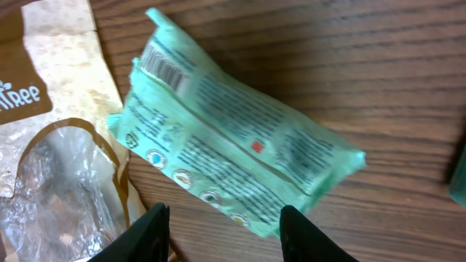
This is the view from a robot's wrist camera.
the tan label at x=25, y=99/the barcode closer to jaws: the barcode
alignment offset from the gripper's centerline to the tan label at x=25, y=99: left 5 inches, then up 1 inch
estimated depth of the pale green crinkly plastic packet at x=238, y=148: 5 inches
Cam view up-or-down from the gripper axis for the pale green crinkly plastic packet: up
